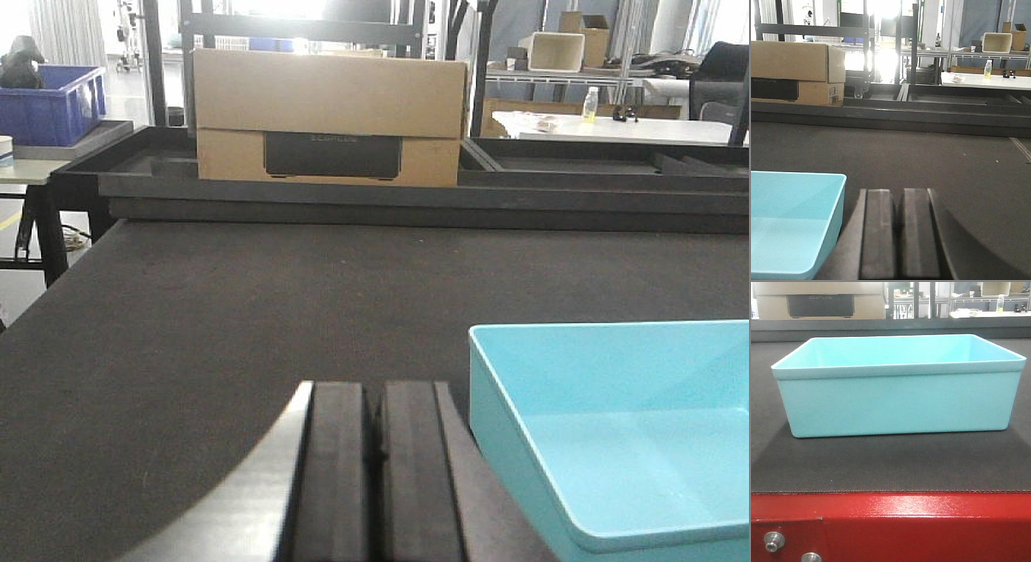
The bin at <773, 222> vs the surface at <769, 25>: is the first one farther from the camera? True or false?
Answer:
False
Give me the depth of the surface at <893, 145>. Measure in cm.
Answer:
91.5
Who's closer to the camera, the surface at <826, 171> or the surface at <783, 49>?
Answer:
surface at <826, 171>
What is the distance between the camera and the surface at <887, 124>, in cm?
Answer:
103.4
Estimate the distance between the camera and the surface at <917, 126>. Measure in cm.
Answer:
102.4
